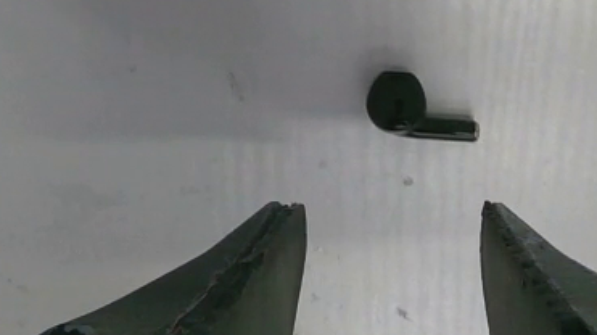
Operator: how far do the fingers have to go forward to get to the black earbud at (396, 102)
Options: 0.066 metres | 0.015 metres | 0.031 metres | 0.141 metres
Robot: 0.031 metres
